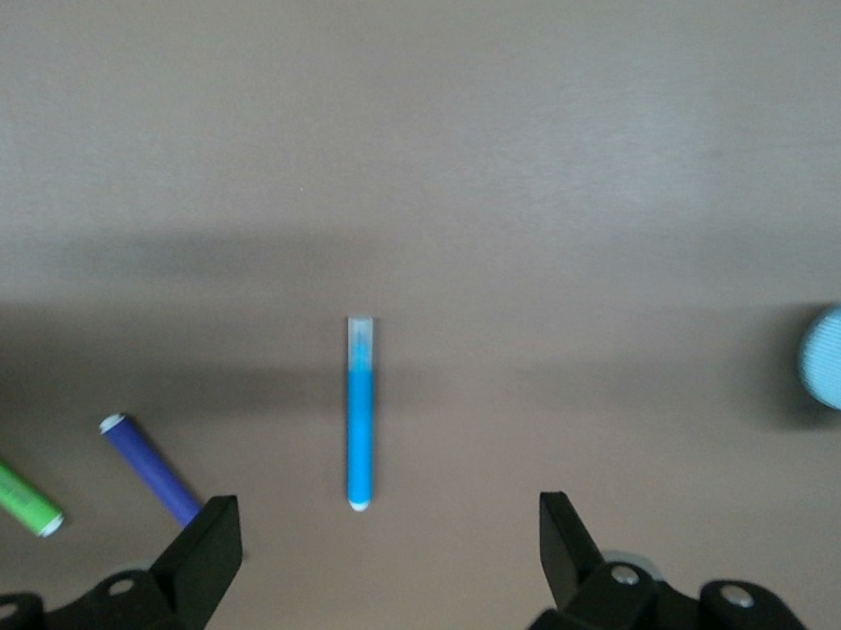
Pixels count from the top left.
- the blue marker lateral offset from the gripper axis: 3.0cm to the left
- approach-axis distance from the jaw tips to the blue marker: 16.6cm
